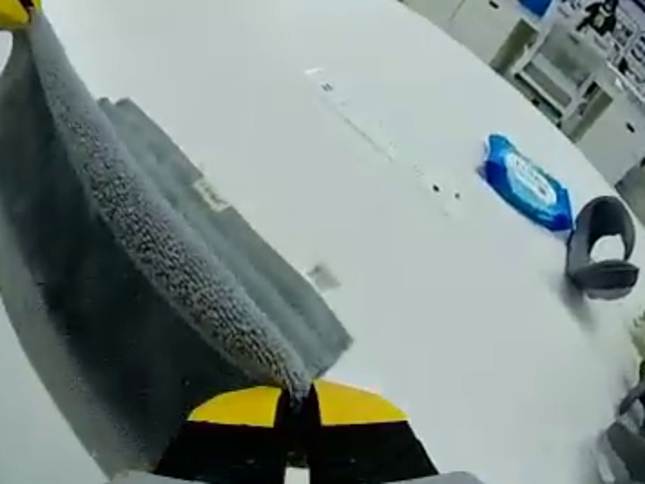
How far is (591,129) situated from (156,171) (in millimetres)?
2606

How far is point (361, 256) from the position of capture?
14.00 inches

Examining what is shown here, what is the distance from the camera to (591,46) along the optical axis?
77.04 inches

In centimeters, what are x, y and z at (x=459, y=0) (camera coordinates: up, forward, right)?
(161.6, 213.2, 98.3)

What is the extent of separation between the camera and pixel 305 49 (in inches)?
21.30

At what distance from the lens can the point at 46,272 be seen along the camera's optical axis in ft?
0.717

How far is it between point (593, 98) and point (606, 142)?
0.989 ft

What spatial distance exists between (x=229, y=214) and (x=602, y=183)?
34.63 inches

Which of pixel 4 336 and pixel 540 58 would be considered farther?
pixel 540 58

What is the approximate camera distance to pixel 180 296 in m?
0.117

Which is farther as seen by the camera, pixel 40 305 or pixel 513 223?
pixel 513 223

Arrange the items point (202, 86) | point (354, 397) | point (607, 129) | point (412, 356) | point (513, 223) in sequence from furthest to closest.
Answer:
point (607, 129), point (513, 223), point (202, 86), point (412, 356), point (354, 397)

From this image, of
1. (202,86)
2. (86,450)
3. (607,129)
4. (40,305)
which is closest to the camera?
(86,450)

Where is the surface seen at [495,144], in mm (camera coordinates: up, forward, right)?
(147, 544, 274)

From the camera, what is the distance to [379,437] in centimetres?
7.8

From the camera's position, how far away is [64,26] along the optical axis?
38.9cm

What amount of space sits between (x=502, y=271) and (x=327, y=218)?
8.93 inches

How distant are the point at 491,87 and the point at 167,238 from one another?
0.841m

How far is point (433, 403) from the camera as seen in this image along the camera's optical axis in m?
0.299

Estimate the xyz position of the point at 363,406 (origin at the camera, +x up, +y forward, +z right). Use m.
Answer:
(-0.042, 0.092, 0.011)

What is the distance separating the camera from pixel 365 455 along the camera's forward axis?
2.82 inches

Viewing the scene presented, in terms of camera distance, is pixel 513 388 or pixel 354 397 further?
pixel 513 388

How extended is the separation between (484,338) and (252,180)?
0.280 metres
